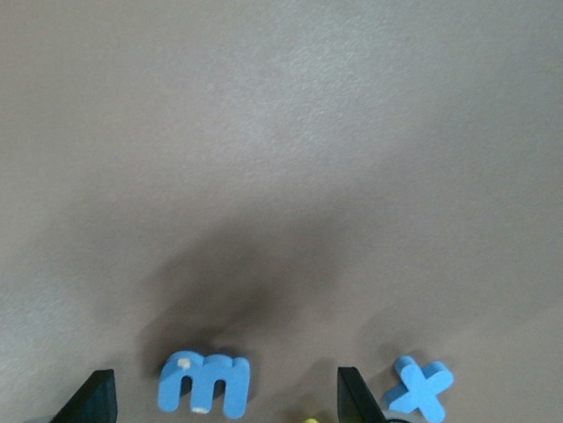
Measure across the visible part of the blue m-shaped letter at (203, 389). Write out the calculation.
Physical size ~ 2.3 cm
Edges: (201, 412), (207, 356)
Size in the image = sqrt((207 - 201)**2 + (412 - 356)**2) = 56 px
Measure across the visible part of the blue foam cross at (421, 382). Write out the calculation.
Physical size ~ 2.0 cm
Edges: (412, 411), (427, 365)
Size in the image = sqrt((427 - 412)**2 + (411 - 365)**2) = 48 px
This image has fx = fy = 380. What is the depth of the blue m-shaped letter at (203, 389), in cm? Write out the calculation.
Distance = focal length * physical size / size in the image = 380 * 2.3 / 56 = 15.6 cm
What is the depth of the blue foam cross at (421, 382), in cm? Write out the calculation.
Distance = focal length * physical size / size in the image = 380 * 2.0 / 48 = 15.8 cm
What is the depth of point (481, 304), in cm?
15.7
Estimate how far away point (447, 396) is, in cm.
16.4
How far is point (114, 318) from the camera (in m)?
0.16
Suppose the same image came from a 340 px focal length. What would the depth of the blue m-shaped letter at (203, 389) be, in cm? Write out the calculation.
Distance = focal length * physical size / size in the image = 340 * 2.3 / 56 = 14.0 cm
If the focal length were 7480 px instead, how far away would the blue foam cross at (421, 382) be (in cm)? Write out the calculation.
Distance = focal length * physical size / size in the image = 7480 * 2.0 / 48 = 311.7 cm
